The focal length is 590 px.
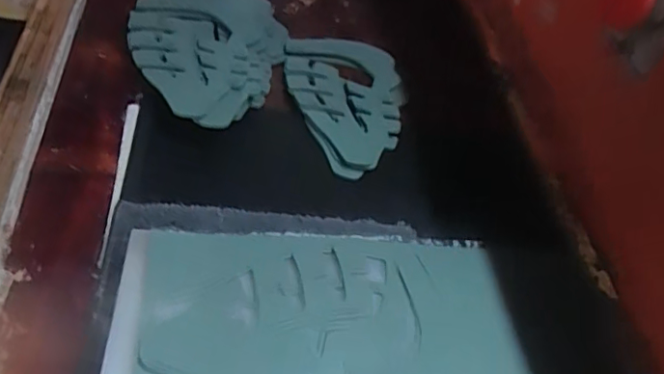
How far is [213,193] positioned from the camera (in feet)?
1.64

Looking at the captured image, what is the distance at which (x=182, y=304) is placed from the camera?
1.168 feet

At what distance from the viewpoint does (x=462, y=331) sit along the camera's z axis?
396mm

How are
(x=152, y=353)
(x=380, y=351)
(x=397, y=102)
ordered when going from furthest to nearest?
(x=397, y=102) → (x=380, y=351) → (x=152, y=353)

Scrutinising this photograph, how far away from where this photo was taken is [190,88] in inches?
19.47

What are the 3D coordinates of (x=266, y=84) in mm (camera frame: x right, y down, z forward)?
(-62, -97, 554)

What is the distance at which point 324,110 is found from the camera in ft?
1.80

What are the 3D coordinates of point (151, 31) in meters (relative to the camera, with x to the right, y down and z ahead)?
(-0.169, -0.146, 0.547)

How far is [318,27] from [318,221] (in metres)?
0.29

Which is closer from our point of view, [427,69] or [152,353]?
[152,353]

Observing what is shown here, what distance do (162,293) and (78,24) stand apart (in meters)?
0.33

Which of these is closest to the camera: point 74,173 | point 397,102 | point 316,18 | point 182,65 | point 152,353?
point 152,353

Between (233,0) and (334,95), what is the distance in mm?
162

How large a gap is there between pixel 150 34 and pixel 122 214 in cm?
19.5

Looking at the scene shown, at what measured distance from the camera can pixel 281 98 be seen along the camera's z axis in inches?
21.97

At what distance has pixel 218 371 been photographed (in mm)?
330

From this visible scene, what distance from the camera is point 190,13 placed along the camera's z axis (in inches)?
23.00

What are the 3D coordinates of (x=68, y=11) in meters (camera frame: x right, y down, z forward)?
(-0.246, -0.164, 0.545)

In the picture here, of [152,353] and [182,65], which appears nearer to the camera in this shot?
[152,353]

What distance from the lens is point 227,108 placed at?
489 millimetres

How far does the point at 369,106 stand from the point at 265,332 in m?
0.28

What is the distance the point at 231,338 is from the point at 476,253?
0.643 feet

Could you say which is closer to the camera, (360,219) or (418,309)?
(418,309)
